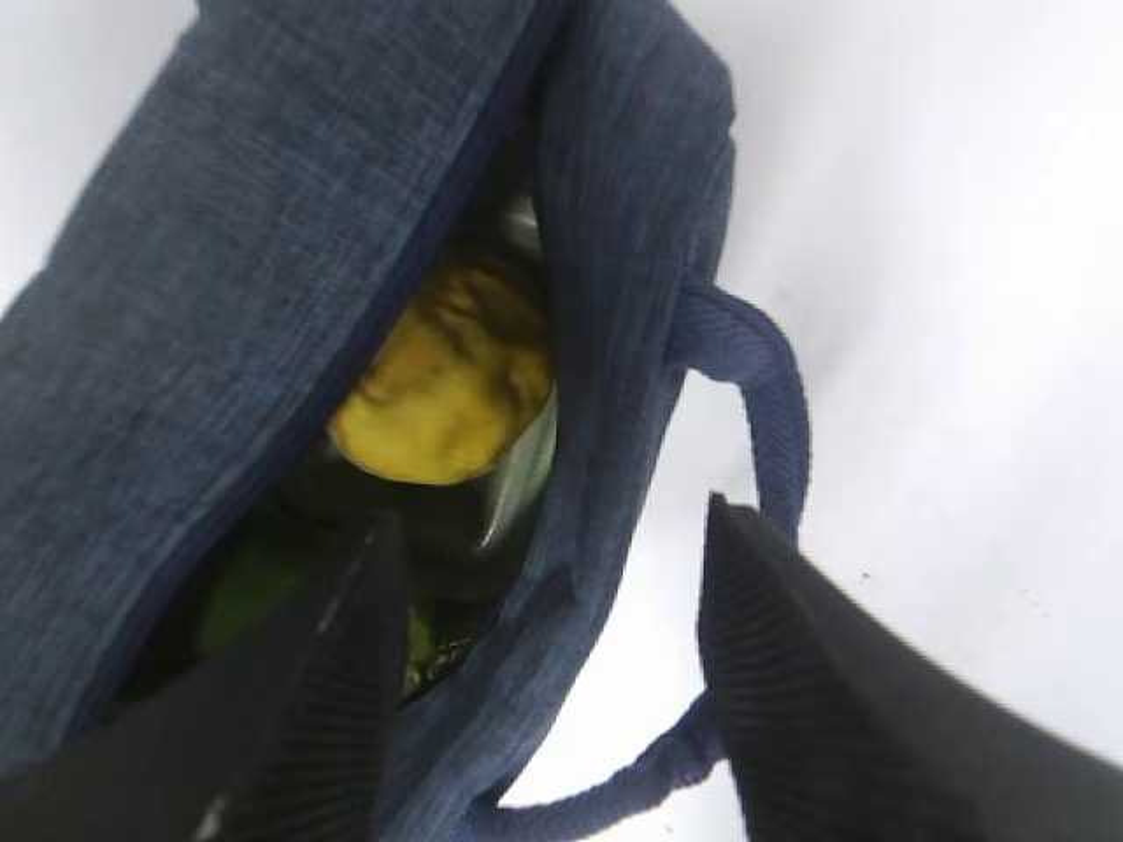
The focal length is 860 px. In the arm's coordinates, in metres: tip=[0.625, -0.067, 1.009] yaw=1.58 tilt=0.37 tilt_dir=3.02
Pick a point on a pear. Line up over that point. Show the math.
Pear: pixel (448, 395)
Going straight down, the gripper lands at: (518, 423)
Offset right in the picture ≈ -0.021 m
Offset up in the picture ≈ 0.019 m
Picture right, in the arm's axes = (cos(yaw), sin(yaw)) = (cos(1.58), sin(1.58)) = (-0.009, 1.000)
Picture up, in the arm's axes = (-sin(yaw), cos(yaw)) = (-1.000, -0.009)
Move = offset right * picture right + offset up * picture up = -0.021 * (-0.009, 1.000) + 0.019 * (-1.000, -0.009) = (-0.019, -0.021) m
New position = tip + move = (0.625, -0.067) + (-0.019, -0.021) = (0.606, -0.088) m
Length of the move = sqrt((-0.019)^2 + (-0.021)^2) = 0.028 m
Lined up already (within 0.02 m)? 0.028 >= 0.02, so no
